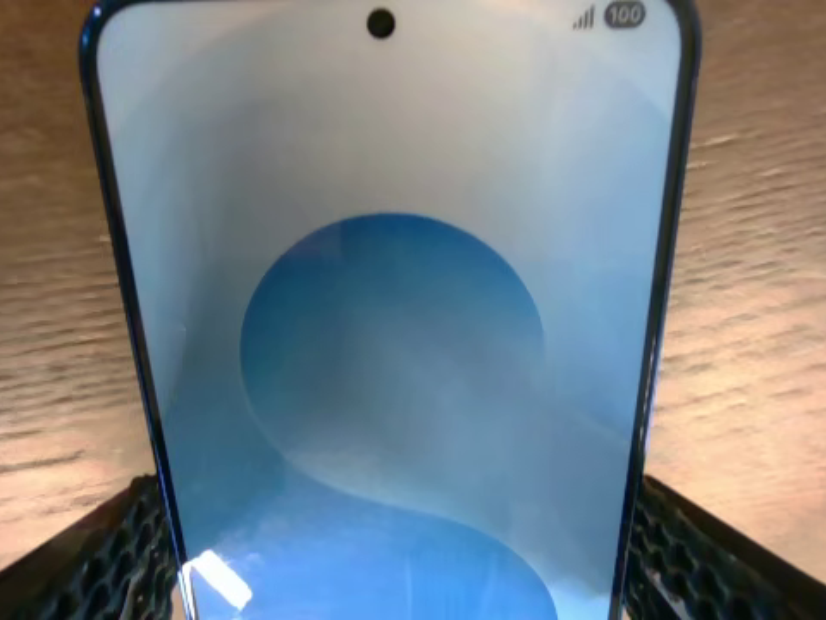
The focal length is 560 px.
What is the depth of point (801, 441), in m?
0.12
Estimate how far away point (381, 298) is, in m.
0.07
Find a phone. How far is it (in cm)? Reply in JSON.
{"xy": [393, 164], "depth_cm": 7.0}
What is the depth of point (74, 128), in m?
0.08
